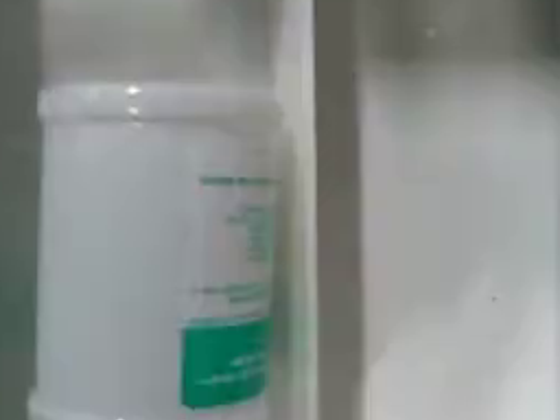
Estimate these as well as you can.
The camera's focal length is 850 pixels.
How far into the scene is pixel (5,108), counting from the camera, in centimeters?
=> Maybe 16.8 cm.
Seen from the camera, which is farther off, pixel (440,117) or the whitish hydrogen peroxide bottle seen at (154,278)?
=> Looks like pixel (440,117).
